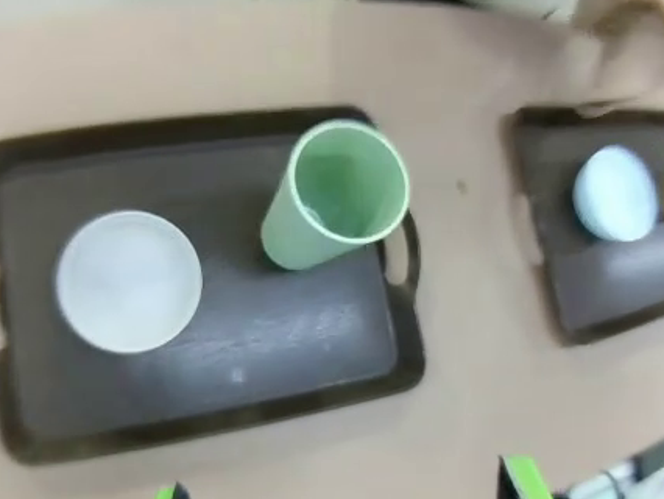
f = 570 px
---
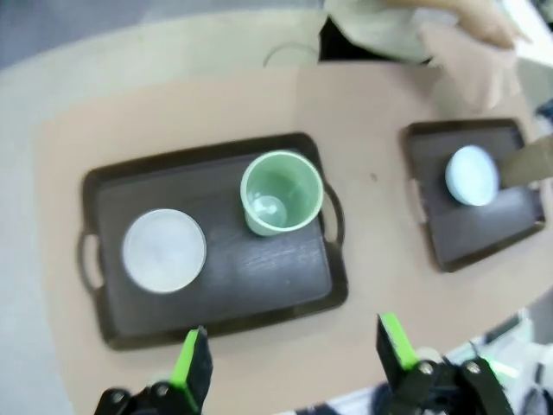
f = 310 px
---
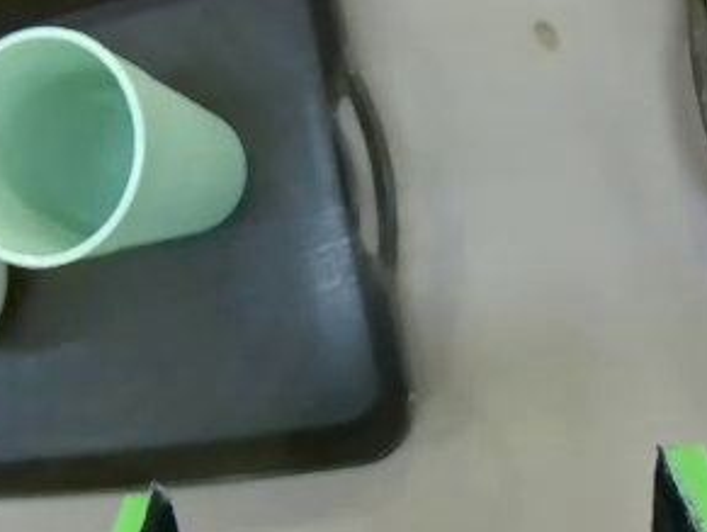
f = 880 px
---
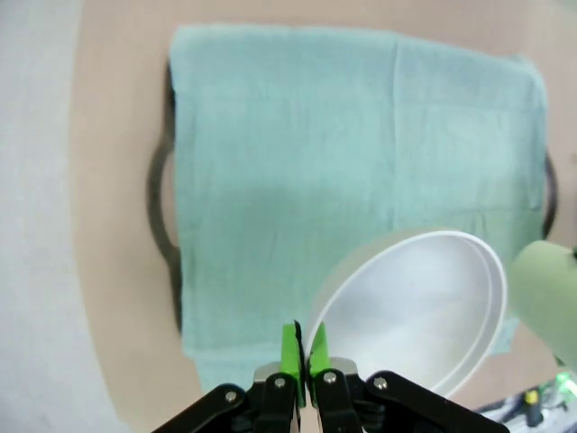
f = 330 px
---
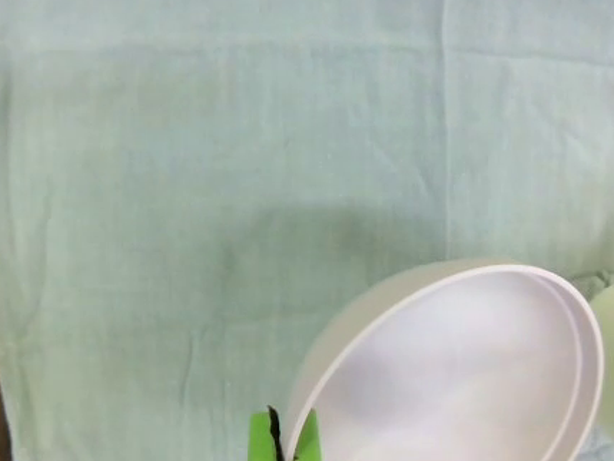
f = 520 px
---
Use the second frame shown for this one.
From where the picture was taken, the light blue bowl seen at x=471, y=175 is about 498 millimeters away.
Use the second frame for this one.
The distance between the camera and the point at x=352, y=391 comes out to 489 millimeters.
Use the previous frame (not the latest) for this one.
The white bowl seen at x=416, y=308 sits 175 millimeters from the camera.
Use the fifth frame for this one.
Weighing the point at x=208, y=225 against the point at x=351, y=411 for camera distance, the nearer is the point at x=351, y=411.
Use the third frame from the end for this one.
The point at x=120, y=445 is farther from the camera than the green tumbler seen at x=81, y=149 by 89 millimeters.
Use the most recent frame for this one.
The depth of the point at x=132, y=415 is 211 millimeters.
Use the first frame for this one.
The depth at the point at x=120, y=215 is 467 millimeters.
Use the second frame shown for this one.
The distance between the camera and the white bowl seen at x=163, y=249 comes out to 433 millimeters.
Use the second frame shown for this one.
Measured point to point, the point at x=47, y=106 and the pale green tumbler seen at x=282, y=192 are 1381 millimeters apart.
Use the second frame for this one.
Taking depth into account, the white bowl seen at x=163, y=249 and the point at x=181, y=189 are 100 millimeters apart.
